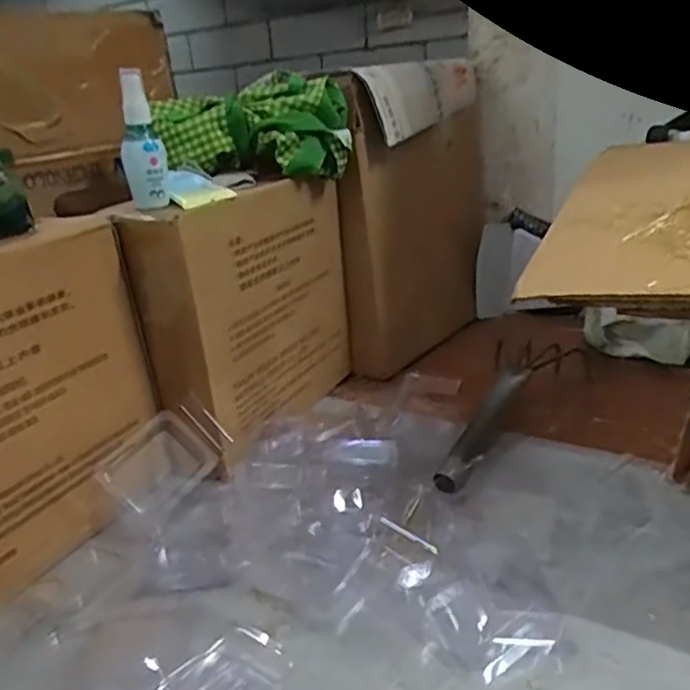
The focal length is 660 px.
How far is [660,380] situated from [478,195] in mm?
367

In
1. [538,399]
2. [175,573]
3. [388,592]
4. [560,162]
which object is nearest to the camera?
[388,592]

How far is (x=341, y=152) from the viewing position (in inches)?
28.96

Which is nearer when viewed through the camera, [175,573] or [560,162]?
[175,573]

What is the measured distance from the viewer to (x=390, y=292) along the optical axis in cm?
85.9

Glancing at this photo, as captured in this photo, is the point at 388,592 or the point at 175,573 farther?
the point at 175,573

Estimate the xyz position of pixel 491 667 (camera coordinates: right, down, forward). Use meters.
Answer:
(0.096, 0.211, 0.434)

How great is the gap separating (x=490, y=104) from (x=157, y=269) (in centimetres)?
65.3

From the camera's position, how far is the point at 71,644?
0.49 m

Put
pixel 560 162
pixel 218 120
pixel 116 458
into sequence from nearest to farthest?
pixel 116 458 < pixel 218 120 < pixel 560 162

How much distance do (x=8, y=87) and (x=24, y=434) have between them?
1.470 ft

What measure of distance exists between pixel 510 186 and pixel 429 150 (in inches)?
9.72

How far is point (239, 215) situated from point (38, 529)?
335mm

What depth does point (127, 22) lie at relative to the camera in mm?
800

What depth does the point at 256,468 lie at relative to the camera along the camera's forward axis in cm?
59.7

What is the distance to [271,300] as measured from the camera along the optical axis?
0.72 m

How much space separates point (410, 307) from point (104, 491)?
460 mm

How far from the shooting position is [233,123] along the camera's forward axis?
0.72m

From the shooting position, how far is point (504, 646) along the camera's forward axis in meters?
0.45

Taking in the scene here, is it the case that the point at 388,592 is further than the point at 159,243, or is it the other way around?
the point at 159,243

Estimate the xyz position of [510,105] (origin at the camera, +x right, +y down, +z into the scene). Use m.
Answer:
(0.253, -0.365, 1.012)

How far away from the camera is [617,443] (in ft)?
2.30

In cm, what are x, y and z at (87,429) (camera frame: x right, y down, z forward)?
(-23.1, 7.5, 59.5)
